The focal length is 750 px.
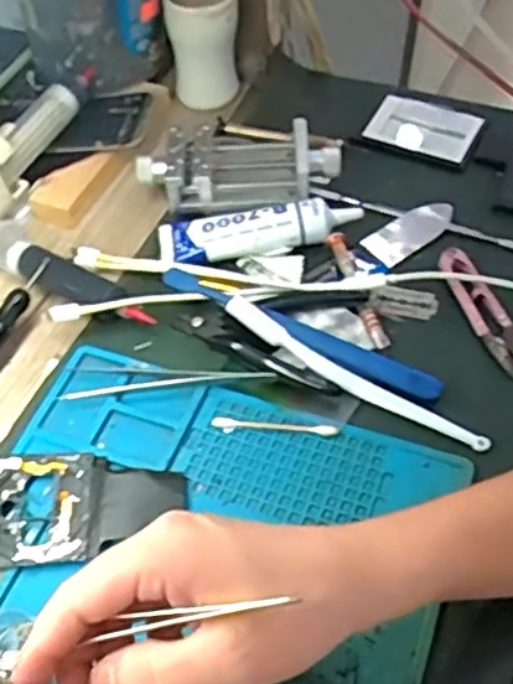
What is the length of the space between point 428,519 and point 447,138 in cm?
37.3

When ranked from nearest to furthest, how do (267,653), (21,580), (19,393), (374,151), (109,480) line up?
(267,653), (21,580), (109,480), (19,393), (374,151)

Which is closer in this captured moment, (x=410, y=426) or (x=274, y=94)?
(x=410, y=426)

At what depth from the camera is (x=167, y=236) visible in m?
0.534

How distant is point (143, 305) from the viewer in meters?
0.484

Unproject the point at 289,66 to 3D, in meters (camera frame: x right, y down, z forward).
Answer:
(0.026, -0.224, 0.651)

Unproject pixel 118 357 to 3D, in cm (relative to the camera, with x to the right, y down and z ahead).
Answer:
(-8.6, 1.0, 46.7)

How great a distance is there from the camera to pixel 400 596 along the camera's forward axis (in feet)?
0.933

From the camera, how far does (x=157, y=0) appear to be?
600 millimetres

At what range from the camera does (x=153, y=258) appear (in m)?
0.524

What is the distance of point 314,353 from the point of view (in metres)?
0.455

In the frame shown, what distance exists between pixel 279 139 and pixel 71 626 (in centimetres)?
40.9

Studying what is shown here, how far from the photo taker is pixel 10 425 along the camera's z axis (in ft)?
1.466

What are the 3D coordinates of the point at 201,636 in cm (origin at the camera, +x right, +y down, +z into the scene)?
(-1.9, 10.4, 25.7)

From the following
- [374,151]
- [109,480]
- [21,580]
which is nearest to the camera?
[21,580]

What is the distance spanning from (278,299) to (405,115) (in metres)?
0.221

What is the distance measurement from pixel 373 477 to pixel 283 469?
0.165 feet

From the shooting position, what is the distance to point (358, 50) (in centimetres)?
133.5

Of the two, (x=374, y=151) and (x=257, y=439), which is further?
(x=374, y=151)

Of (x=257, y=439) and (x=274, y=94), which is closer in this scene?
(x=257, y=439)

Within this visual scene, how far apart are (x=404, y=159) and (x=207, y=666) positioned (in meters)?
0.437

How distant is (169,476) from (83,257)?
190 mm

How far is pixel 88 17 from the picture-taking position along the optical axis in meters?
0.588
